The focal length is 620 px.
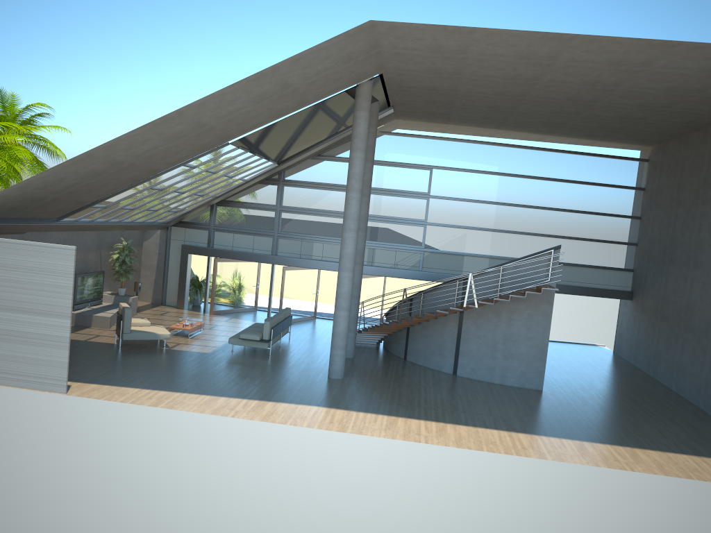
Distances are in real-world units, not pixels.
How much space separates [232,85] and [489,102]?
7.73 metres

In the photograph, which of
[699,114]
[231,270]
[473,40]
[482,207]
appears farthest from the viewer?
[231,270]

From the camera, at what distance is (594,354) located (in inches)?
828

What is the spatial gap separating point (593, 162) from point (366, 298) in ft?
28.9

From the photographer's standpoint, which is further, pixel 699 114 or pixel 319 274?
pixel 319 274

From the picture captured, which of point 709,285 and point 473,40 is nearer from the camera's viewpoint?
point 473,40

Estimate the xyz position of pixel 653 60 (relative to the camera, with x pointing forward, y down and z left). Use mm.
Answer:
(11005, -3692, -5330)

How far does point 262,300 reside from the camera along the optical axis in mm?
25607

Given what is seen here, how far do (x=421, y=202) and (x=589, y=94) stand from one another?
7269mm

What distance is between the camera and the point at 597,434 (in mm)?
12250

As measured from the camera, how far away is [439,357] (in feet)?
53.3

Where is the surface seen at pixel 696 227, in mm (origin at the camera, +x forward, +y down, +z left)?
(16464, -1049, -9106)

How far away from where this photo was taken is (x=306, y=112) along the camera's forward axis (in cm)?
1440

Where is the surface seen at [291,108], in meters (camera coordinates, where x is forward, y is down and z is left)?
(13.75, -3.53, 1.43)

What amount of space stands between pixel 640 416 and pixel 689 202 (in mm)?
6638

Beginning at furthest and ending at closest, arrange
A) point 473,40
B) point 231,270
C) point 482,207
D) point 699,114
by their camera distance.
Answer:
point 231,270, point 482,207, point 699,114, point 473,40

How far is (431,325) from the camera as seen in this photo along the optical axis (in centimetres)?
1646

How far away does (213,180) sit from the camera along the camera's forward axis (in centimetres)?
1753

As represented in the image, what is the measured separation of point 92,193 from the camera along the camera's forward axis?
14.0 meters

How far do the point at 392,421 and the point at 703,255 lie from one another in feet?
32.0

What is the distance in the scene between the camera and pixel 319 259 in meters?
20.8

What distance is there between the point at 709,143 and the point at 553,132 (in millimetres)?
4683

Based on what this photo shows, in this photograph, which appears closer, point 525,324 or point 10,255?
point 10,255
